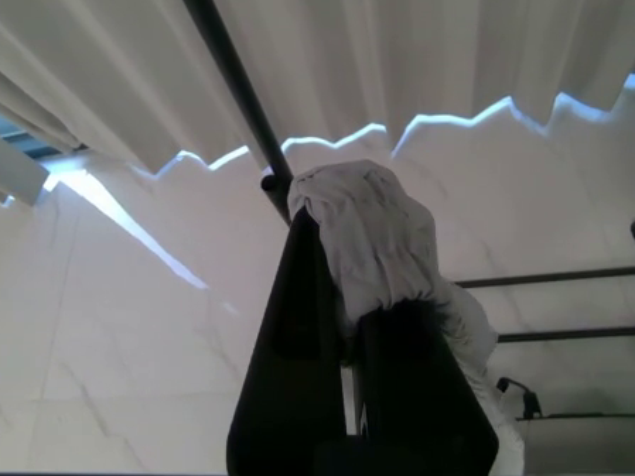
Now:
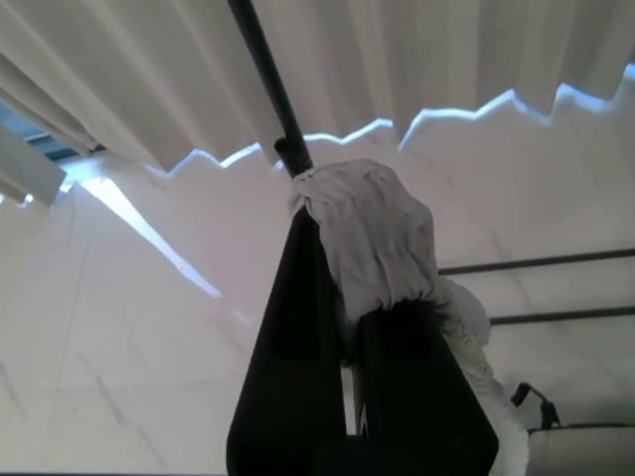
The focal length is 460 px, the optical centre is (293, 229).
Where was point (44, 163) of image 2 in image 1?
[25, 161]
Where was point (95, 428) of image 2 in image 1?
[80, 440]
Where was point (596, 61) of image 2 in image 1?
[596, 71]
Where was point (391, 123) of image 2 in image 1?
[384, 128]
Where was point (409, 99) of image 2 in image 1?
[403, 104]
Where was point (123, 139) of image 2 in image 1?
[108, 140]
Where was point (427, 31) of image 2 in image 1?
[424, 38]
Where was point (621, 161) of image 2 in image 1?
[618, 175]
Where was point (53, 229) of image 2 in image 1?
[35, 231]
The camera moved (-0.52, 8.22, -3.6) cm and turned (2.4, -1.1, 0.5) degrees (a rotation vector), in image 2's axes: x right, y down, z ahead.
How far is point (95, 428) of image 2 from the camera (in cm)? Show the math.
Match in image 1: (80, 440)
Lens distortion: small
With the camera's turn undone = (80, 440) rotated by (-2.4, 1.1, -0.5) degrees = (88, 464)
Parallax in y = 464 - 428 = 36 px
Pixels from centre = 464 - 229 = 235 px
Depth = (focal length * move down - pixels from centre * move ahead) / parallax = (460 * 8.22 - 235 * (-3.6)) / 36 = (3781.2 - (-846)) / 36 = 4627.2 / 36 = 128.5 cm
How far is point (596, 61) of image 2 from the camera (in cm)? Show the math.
Match in image 1: (596, 71)
Lens distortion: small
With the camera's turn undone = (596, 71) rotated by (-2.4, 1.1, -0.5) degrees = (603, 88)
Parallax in y = 88 - 61 = 27 px
Pixels from centre = 88 - 229 = -141 px
Depth = (focal length * move down - pixels from centre * move ahead) / parallax = (460 * 8.22 - (-141) * (-3.6)) / 27 = (3781.2 - 507.6) / 27 = 3273.6 / 27 = 121.2 cm
